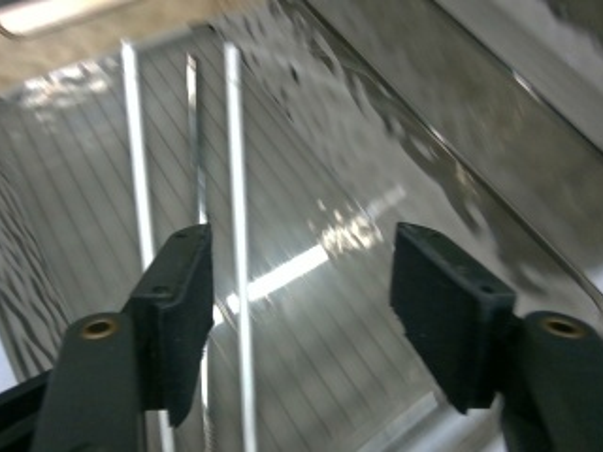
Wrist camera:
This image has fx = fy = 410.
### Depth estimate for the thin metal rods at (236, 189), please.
It's about 213 mm away.

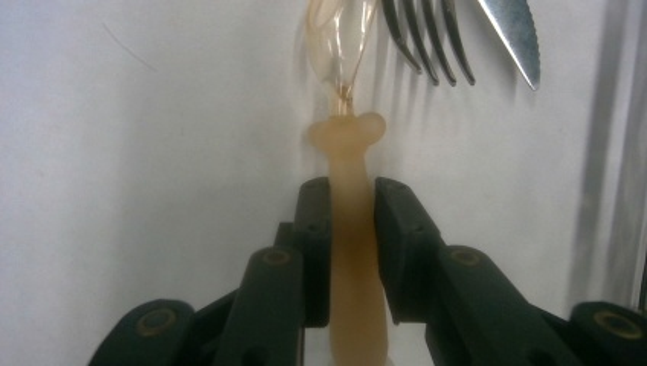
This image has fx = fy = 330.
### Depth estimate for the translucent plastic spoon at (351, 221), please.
It's about 89 mm away.

